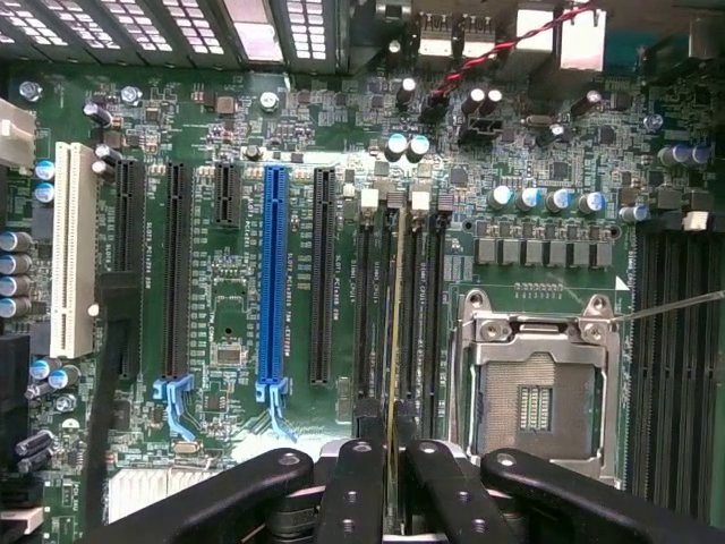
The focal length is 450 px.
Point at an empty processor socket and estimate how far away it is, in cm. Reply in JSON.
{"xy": [537, 397], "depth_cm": 19.7}
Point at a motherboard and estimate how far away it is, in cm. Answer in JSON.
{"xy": [228, 340], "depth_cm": 19.3}
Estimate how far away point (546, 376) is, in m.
0.196
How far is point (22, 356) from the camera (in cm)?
18.3
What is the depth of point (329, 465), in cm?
10.5
